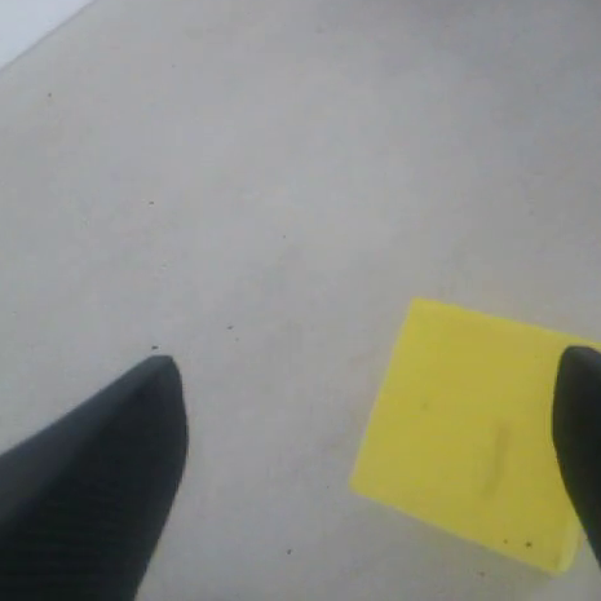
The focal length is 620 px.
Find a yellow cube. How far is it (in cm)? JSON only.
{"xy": [459, 451], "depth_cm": 17.4}
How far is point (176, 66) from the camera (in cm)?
37.4
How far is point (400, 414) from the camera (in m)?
0.184
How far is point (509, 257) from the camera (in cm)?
25.8
